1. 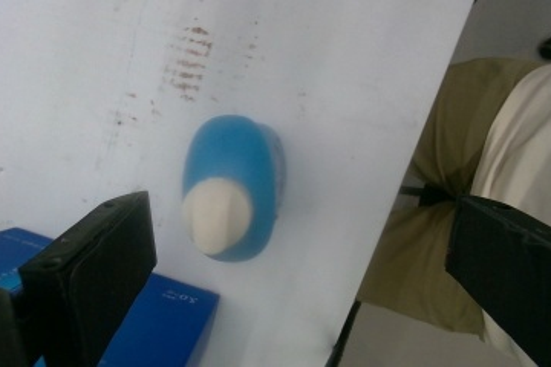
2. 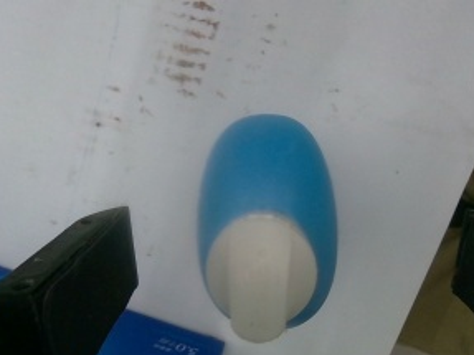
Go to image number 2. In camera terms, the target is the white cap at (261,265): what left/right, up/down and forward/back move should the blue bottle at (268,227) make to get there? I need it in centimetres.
0.2 centimetres to the left, then 1.0 centimetres down, then 0.6 centimetres back

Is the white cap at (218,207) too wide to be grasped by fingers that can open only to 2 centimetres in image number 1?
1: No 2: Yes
2: Yes

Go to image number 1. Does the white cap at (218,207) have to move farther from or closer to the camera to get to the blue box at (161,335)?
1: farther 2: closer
1: farther

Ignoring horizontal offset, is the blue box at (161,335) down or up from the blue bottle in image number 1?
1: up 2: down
2: down

